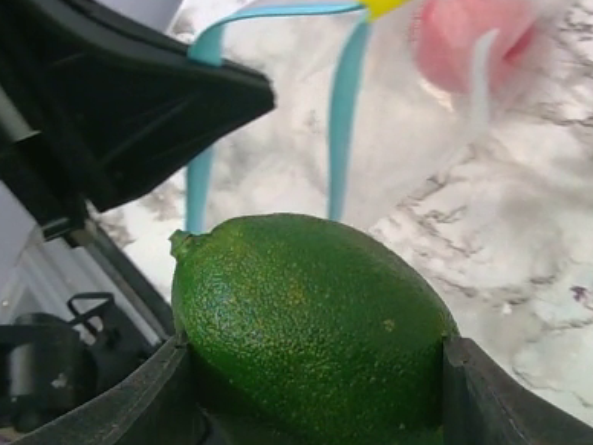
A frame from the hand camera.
**Question:** Could you figure out which of point (414, 389) and point (23, 392) is farther away?
**Answer:** point (23, 392)

**Question:** How far is point (340, 331) from where the picture was taken, in millimetres?
**Answer:** approximately 127 mm

**Question:** If you measured straight from point (301, 256) to point (23, 392) with a ruler, what would you get, in millimetres?
**Answer:** approximately 387 mm

**Question:** Depth check: which is nearer the camera, point (301, 256) or point (49, 230)?
**Answer:** point (301, 256)

